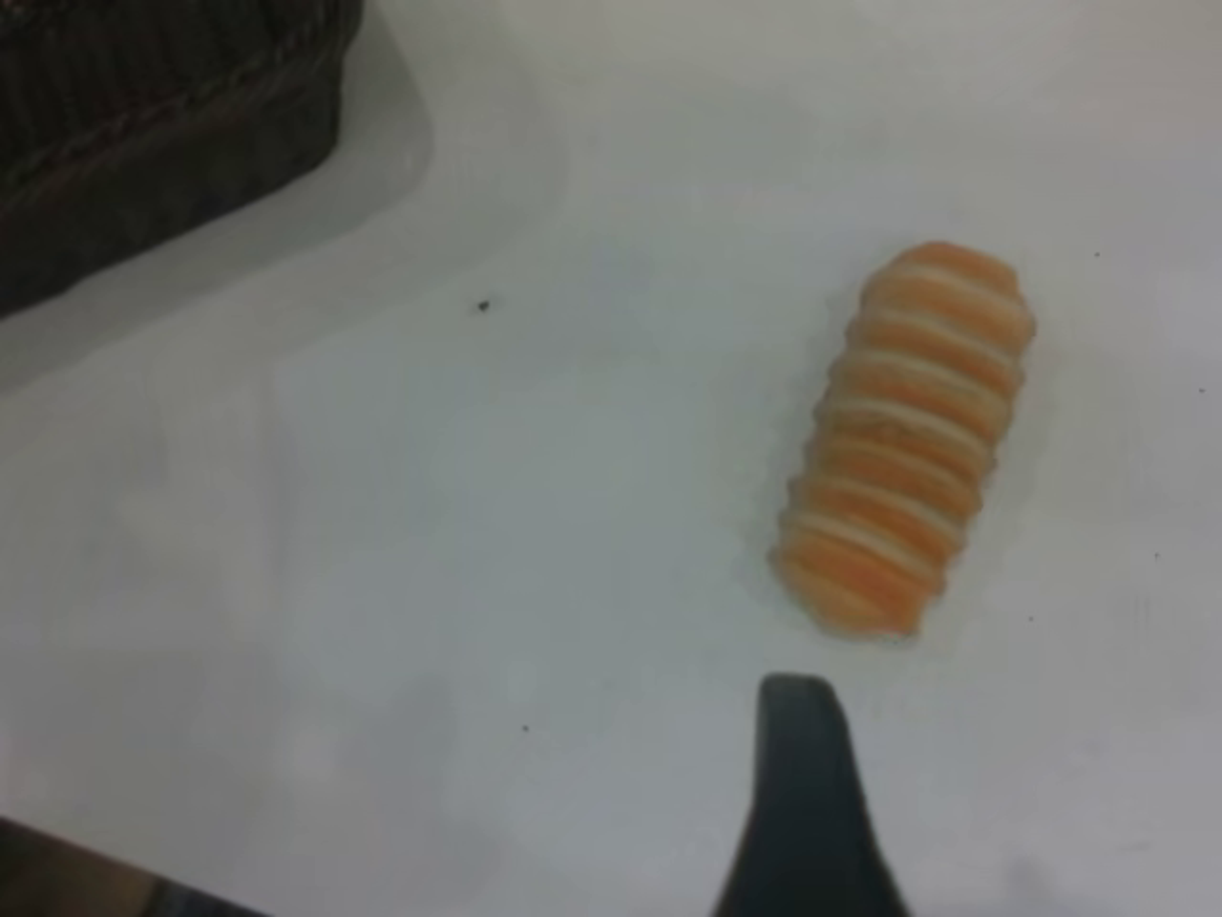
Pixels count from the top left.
> Would you say the bread at pixel (907, 461) is wider than 6 inches? Return a boolean.
false
> How long would the bread at pixel (907, 461) be if I held it up to a ruler in inches? No need to be exact. Spell it out.
six inches
> Guess how far the bread at pixel (907, 461) is from the lens. [inches] No need to be exact. Spell it out.
fifteen inches
